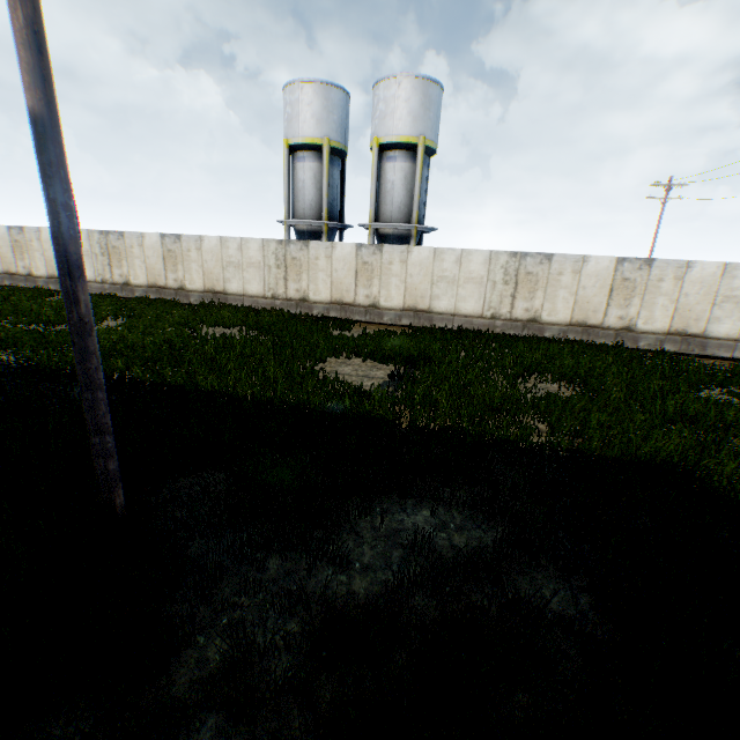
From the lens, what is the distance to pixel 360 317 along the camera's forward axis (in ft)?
60.2

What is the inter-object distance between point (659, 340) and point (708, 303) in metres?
2.08

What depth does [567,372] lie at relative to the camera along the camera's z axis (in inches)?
437

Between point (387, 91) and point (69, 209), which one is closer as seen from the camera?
point (69, 209)

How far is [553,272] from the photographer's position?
1569 cm

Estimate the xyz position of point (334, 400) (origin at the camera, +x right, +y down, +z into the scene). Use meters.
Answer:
(-0.71, 0.61, 7.41)

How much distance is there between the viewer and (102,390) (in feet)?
12.7

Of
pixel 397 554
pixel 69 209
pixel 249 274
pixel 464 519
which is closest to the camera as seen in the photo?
pixel 69 209

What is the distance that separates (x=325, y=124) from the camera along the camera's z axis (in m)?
22.0

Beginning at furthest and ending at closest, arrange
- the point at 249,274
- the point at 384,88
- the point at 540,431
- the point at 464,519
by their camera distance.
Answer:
the point at 384,88 → the point at 249,274 → the point at 540,431 → the point at 464,519

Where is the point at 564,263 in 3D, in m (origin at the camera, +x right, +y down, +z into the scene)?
(8.15, -4.48, 15.48)

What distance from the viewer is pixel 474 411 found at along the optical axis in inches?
317

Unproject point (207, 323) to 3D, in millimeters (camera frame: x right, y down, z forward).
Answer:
(-6689, -1928, 15234)

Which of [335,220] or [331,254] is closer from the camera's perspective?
[331,254]

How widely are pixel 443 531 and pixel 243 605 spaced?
2482 mm

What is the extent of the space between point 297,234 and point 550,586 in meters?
24.7

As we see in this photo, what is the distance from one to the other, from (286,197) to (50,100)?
2255 centimetres

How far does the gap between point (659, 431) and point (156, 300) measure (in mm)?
22555

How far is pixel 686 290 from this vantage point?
14680mm

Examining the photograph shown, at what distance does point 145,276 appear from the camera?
20.9 metres

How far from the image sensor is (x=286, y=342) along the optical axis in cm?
1229

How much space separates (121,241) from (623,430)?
24.6m
